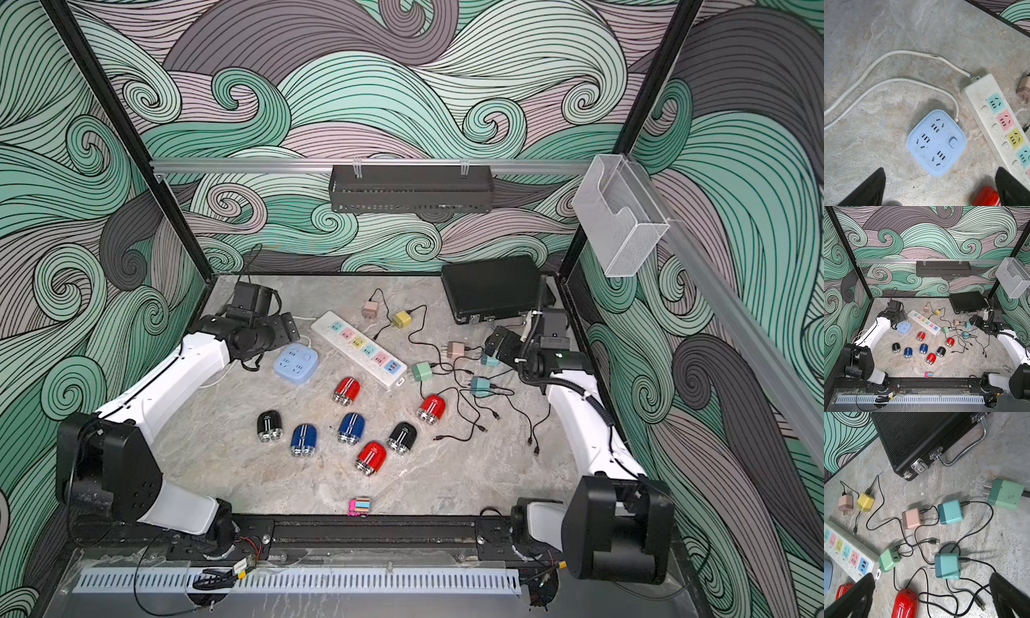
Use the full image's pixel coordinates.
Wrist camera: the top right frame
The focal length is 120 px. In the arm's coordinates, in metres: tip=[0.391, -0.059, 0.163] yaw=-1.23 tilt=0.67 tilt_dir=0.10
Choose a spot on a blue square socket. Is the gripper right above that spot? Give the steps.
Blue square socket: pixel (936, 142)
Where the gripper would land: (927, 147)
Error right in the picture ≈ 0.015 m
Error up in the picture ≈ 0.007 m
Picture right, in the arm's axes = (cos(yaw), sin(yaw)) = (cos(-1.23), sin(-1.23)) = (0.334, -0.942)
Picture up, in the arm's axes = (-sin(yaw), cos(yaw)) = (0.942, 0.334)
Move = error right × picture right + error up × picture up = 0.015 × (0.334, -0.942) + 0.007 × (0.942, 0.334) = (0.012, -0.012) m
Target = tip + move = (0.391, -0.059) + (0.012, -0.012) = (0.403, -0.071) m
Length of the move = √(0.012² + (-0.012)²) = 0.017 m
Lined up (within 0.02 m)? 0.017 < 0.02, so yes
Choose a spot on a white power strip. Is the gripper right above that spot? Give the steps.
White power strip: pixel (1008, 136)
Where the gripper would land: (927, 147)
Error right in the picture ≈ 0.174 m
Error up in the picture ≈ 0.015 m
Picture right, in the arm's axes = (cos(yaw), sin(yaw)) = (cos(-1.23), sin(-1.23)) = (0.334, -0.942)
Picture up, in the arm's axes = (-sin(yaw), cos(yaw)) = (0.942, 0.334)
Move = error right × picture right + error up × picture up = 0.174 × (0.334, -0.942) + 0.015 × (0.942, 0.334) = (0.072, -0.159) m
Target = tip + move = (0.391, -0.059) + (0.072, -0.159) = (0.463, -0.218) m
Length of the move = √(0.072² + (-0.159)²) = 0.175 m
Lined up (within 0.02 m)? 0.175 ≥ 0.02, so no
